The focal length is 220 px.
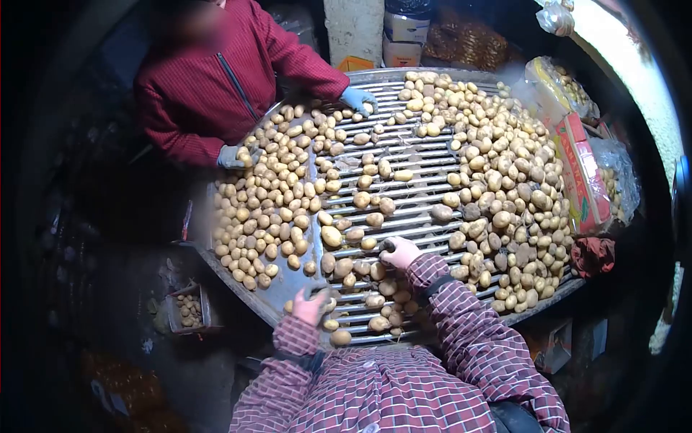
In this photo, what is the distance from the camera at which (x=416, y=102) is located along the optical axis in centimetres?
71.7

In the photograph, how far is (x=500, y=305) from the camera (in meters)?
0.478

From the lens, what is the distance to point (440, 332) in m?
0.354

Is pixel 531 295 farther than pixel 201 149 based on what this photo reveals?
No

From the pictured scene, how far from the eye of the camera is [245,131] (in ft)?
2.285

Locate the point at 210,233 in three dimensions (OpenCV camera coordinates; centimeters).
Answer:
(-48.7, 7.2, 63.8)

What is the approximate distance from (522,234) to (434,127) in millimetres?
449

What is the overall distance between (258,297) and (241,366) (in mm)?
311

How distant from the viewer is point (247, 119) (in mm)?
647

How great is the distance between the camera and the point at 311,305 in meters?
0.424

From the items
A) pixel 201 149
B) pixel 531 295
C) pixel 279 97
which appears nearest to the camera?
pixel 531 295

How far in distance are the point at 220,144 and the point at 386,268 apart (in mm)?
644

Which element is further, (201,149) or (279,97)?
(279,97)

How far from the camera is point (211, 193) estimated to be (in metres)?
0.678

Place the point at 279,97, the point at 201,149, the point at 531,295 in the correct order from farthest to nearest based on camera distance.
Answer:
the point at 279,97 → the point at 201,149 → the point at 531,295

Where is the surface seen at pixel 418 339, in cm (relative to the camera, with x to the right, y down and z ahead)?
(17.6, 34.7, 51.3)

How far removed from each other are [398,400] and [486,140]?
0.698 meters

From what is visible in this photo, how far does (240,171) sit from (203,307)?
1.896 ft

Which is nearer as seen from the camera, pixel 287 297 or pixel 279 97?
pixel 287 297

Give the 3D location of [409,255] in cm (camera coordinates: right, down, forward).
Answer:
(12.6, 9.8, 48.0)

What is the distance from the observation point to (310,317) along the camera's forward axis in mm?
405

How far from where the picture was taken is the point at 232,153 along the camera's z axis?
640 millimetres

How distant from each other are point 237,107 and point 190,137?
0.183m
